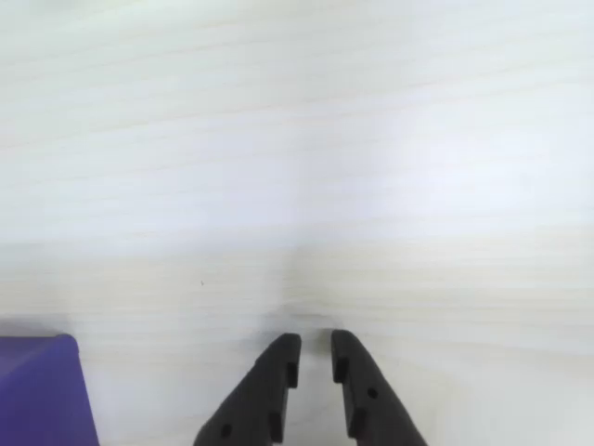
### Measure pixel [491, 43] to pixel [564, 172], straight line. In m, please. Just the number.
0.054

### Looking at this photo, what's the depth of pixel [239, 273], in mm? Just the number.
136

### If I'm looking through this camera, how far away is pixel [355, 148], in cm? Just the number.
12.6

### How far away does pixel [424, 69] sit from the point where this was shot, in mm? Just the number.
121

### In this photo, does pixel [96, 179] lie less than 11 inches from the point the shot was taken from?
Yes

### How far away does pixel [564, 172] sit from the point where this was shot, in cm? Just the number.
11.4

